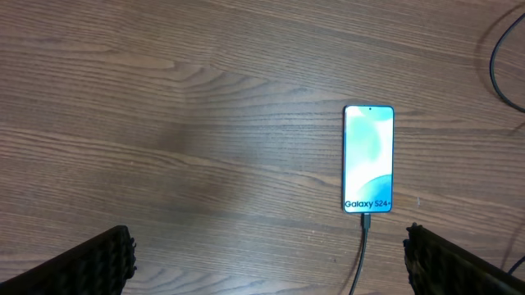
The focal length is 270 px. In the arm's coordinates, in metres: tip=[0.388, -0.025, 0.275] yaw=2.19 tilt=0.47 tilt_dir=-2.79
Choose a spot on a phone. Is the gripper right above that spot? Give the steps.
Phone: at (369, 119)
Where the gripper would land: (235, 170)
Offset right in the image ≈ 0.192 m
Offset up in the image ≈ 0.073 m
Image right, in the arm's axes = (cos(yaw), sin(yaw)) = (cos(2.19), sin(2.19)) = (-0.580, 0.814)
Image up, in the arm's axes = (-sin(yaw), cos(yaw)) = (-0.814, -0.580)
Move = offset right × image right + offset up × image up = 0.192 × (-0.580, 0.814) + 0.073 × (-0.814, -0.580) = (-0.171, 0.114) m
Goal = tip + move = (0.388, -0.025) + (-0.171, 0.114) = (0.217, 0.089) m
Length of the move = √((-0.171)² + 0.114²) = 0.206 m
Lined up (within 0.02 m)? 0.206 ≥ 0.02, so no
